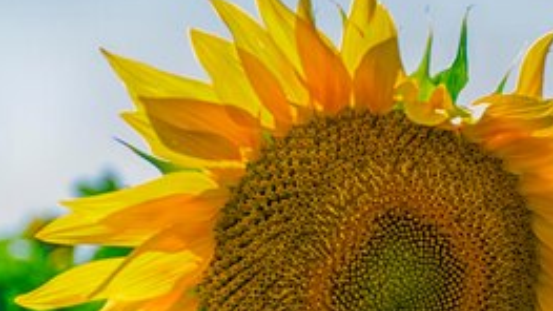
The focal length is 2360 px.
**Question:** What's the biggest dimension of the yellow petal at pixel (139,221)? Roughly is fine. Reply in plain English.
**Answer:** Along its longest axis, the yellow petal at pixel (139,221) measures 3 inches.

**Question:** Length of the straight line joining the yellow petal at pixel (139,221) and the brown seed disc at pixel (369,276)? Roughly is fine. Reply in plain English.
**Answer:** Going straight from the yellow petal at pixel (139,221) to the brown seed disc at pixel (369,276) covers 5 inches.

